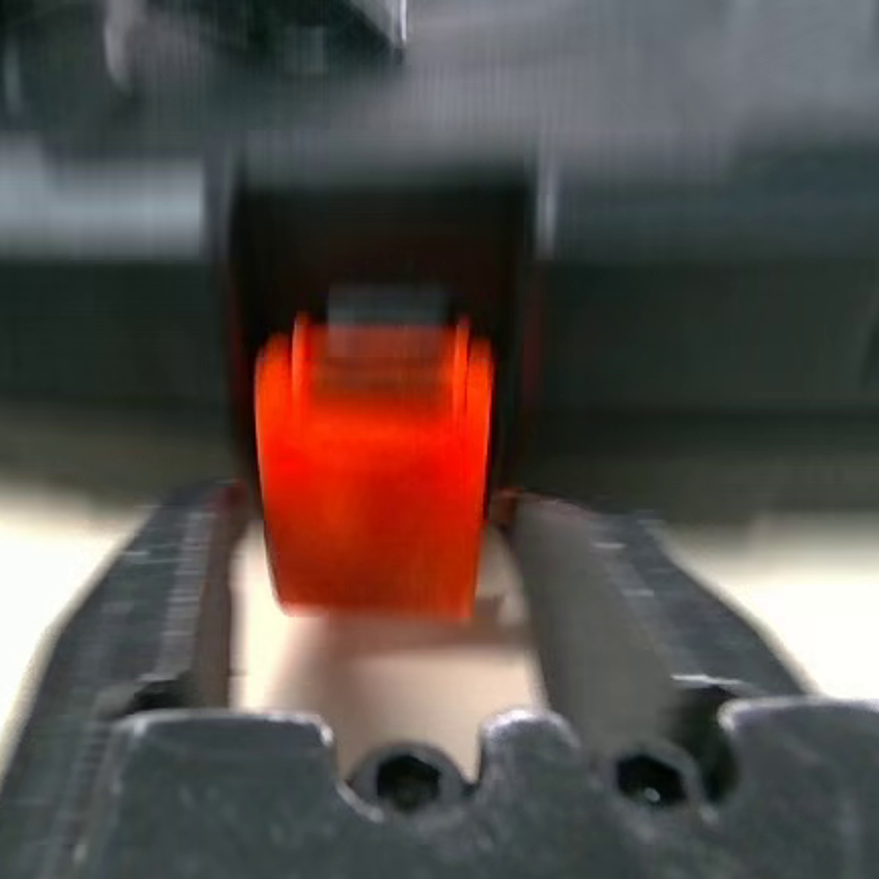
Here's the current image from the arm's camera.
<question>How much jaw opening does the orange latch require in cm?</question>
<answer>2.7cm</answer>
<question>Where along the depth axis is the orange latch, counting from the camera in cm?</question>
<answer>9.3cm</answer>
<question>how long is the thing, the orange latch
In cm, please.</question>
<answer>3.9cm</answer>
